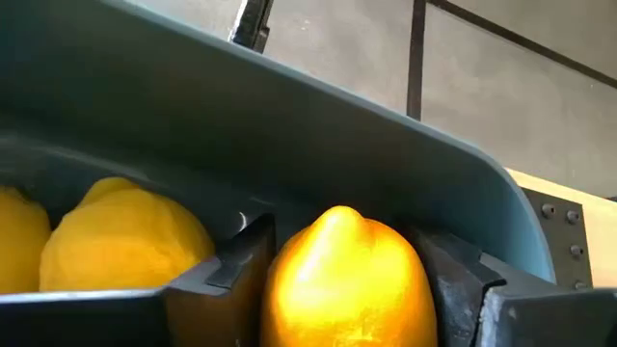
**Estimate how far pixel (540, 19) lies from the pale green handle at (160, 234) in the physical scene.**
This image doesn't seem to have a pale green handle in it.

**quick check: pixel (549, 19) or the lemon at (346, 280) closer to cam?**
The lemon at (346, 280) is closest.

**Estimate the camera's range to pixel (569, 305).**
Roughly 4 centimeters from the viewpoint.

